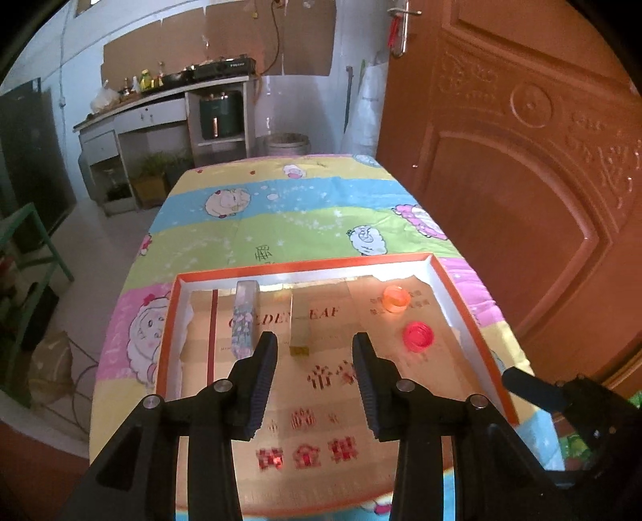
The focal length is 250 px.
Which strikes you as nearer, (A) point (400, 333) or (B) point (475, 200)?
(A) point (400, 333)

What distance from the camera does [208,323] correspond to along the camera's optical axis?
235 mm

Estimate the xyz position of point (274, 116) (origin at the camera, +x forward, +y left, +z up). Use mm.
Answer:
(1498, 308, 1138)

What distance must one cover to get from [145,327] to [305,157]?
51.1cm

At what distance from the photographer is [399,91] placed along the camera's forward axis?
505mm

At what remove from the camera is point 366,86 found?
39.03 inches

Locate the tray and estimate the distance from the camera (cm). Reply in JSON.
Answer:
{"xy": [464, 315], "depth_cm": 22.9}

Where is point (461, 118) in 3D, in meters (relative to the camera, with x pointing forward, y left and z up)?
(0.393, -0.316, 0.342)

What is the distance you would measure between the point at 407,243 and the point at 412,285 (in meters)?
0.083

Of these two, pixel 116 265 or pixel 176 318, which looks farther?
pixel 116 265

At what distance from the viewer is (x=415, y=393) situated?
0.073m

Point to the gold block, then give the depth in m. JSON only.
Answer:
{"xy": [300, 329], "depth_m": 0.237}

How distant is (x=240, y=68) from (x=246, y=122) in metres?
0.325

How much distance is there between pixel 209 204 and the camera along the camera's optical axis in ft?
1.321

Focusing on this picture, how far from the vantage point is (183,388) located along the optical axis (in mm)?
183

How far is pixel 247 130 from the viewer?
46.45 inches

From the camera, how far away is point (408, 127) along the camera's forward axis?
0.542 meters

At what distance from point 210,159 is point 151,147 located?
54.1cm

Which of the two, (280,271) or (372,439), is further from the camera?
(280,271)
